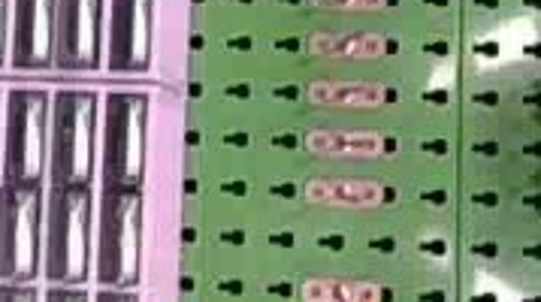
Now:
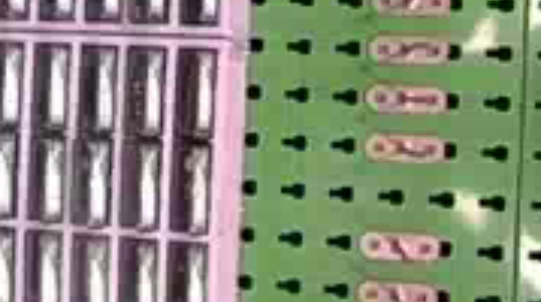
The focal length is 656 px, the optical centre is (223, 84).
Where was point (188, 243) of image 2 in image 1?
[117, 294]
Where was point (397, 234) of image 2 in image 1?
[338, 280]
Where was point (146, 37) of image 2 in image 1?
[74, 83]
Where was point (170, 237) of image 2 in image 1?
[99, 288]
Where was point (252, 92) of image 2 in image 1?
[191, 138]
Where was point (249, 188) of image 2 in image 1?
[188, 236]
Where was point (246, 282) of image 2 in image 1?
out of view
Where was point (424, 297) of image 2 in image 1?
out of view
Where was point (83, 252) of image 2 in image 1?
out of view
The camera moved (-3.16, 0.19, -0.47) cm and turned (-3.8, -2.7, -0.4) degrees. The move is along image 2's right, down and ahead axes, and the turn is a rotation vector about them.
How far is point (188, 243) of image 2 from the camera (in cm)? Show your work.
Same point in image 1: (117, 294)
Lens distortion: small
Corrected for the turn = (117, 294) rotated by (3.8, 2.7, 0.4) degrees = (149, 245)
Shift in x = 149 - 188 = -39 px
Pixels from centre = 149 - 223 = -74 px
Depth = (focal length * move right - pixels from centre * move ahead) / shift = (656 * (-3.16) - (-74) * (-0.47)) / (-39) = (-2072.96 - 34.78) / (-39) = -2107.74 / (-39) = 54.0 cm
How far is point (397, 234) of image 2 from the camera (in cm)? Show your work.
Same point in image 1: (338, 280)
Lens distortion: small
Corrected for the turn = (338, 280) rotated by (3.8, 2.7, 0.4) degrees = (367, 236)
Shift in x = 367 - 397 = -30 px
Pixels from centre = 367 - 223 = 144 px
Depth = (focal length * move right - pixels from centre * move ahead) / shift = (656 * (-3.16) - 144 * (-0.47)) / (-30) = (-2072.96 - (-67.68)) / (-30) = -2005.28 / (-30) = 66.8 cm
